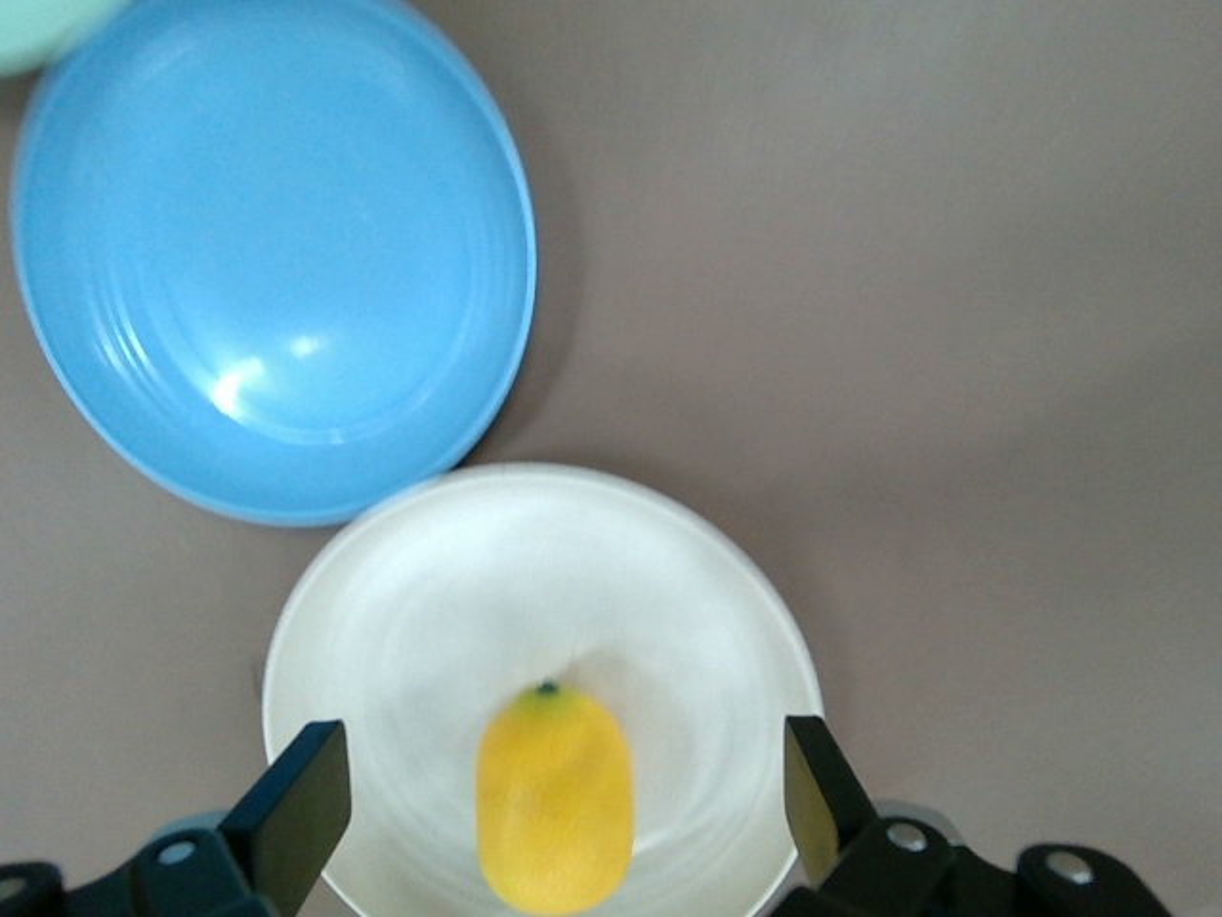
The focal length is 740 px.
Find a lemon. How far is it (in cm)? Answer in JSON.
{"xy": [554, 801], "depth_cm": 25.2}
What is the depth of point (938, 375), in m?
0.283
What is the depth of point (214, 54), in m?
0.272
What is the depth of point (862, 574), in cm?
29.8
